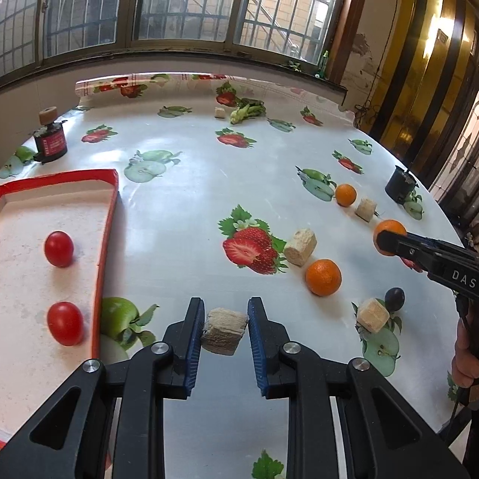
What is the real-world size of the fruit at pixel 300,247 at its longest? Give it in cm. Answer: 4.1 cm
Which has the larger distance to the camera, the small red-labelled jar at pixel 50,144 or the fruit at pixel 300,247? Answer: The small red-labelled jar
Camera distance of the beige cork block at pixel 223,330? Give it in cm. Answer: 10.2 cm
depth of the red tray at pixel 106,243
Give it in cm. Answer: 18.7 cm
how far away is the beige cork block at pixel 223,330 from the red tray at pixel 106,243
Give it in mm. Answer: 142 mm
